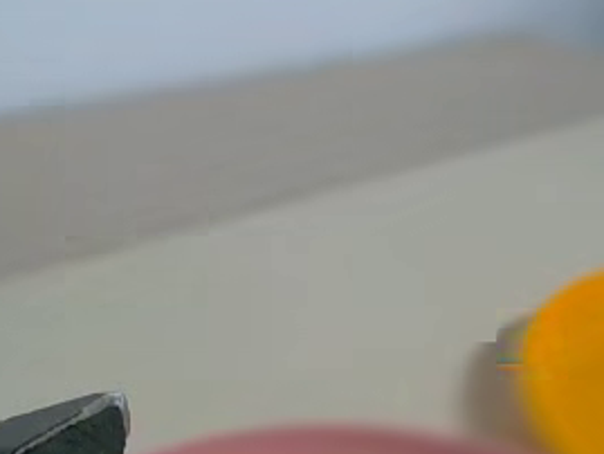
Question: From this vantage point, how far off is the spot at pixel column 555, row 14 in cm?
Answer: About 90.3 centimetres

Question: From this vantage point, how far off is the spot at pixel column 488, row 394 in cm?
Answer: About 30.1 centimetres

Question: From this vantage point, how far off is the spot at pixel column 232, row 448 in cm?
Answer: About 24.1 centimetres

